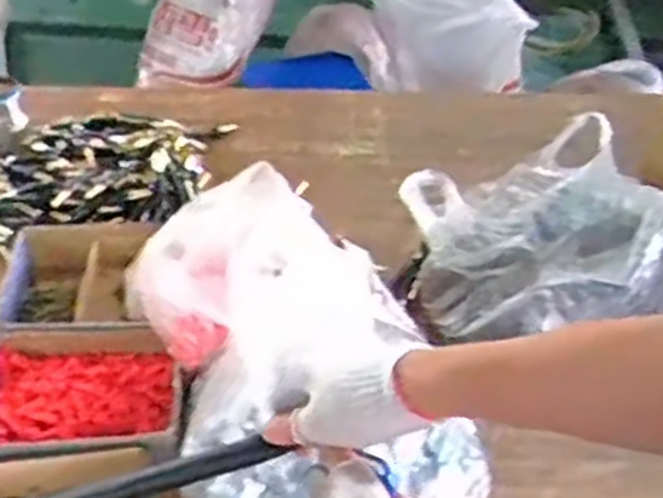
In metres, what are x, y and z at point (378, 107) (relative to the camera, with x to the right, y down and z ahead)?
(0.074, -0.223, 1.473)

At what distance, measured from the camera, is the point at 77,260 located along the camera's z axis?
1214 millimetres

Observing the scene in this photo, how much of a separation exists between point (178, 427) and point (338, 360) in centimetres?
19.3

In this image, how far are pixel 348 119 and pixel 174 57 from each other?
912mm

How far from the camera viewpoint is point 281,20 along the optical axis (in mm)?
2786

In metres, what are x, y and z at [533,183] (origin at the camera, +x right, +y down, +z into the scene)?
(0.279, -0.090, 1.291)

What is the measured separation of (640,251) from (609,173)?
179 millimetres

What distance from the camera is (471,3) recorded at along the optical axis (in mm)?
1771

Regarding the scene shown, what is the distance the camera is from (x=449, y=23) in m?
1.811

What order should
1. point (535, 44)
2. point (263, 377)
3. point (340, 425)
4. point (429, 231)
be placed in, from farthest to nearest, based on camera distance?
point (535, 44), point (429, 231), point (263, 377), point (340, 425)

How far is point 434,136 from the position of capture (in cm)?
141.3

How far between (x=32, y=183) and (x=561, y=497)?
2.769 ft

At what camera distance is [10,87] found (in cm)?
152.2

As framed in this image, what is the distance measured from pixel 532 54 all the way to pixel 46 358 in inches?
54.83

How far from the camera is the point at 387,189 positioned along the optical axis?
1.316 m

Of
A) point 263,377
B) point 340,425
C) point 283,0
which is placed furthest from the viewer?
point 283,0

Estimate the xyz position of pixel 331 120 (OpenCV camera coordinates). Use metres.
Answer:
(0.000, -0.198, 1.435)

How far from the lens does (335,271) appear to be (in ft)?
3.373

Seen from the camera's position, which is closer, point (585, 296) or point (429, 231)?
point (585, 296)

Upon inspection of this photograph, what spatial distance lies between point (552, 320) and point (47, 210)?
71.6 cm

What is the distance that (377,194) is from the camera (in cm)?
130.7

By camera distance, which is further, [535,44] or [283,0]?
[283,0]
